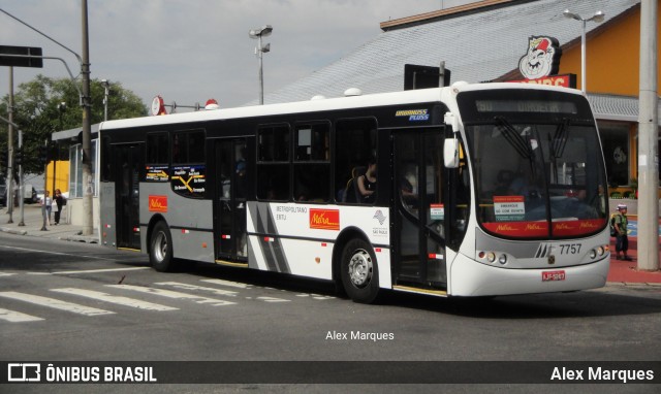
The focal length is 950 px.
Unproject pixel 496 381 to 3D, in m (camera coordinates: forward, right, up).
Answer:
(8.04, 1.40, -1.56)

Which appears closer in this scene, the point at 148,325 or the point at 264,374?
the point at 264,374

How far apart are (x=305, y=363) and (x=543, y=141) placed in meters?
5.19

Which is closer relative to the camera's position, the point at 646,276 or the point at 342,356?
the point at 342,356

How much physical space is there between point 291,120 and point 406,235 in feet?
10.8

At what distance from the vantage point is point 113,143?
66.7 ft

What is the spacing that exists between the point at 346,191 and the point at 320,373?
5848 millimetres

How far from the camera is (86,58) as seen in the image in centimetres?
3212

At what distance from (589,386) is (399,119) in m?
5.98

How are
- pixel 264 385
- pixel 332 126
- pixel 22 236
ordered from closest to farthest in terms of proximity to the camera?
pixel 264 385, pixel 332 126, pixel 22 236

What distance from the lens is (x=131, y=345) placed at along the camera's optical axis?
10008mm

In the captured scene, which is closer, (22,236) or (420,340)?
(420,340)

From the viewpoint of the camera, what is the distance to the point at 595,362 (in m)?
8.92

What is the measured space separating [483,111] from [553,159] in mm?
1118

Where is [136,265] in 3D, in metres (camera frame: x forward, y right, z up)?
(20.64, -4.21, -1.49)

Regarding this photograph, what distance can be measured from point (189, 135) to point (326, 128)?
427 centimetres

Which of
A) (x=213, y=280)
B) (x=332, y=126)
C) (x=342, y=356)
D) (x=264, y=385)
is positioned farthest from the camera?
(x=213, y=280)

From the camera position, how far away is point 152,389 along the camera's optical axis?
780 centimetres

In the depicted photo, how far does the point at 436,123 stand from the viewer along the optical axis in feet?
40.9

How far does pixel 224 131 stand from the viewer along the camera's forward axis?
55.4 feet

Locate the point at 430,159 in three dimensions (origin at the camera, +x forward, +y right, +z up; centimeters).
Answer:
(1262, 133, 50)

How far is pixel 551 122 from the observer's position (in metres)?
12.6

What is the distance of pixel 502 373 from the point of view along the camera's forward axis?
8367 mm
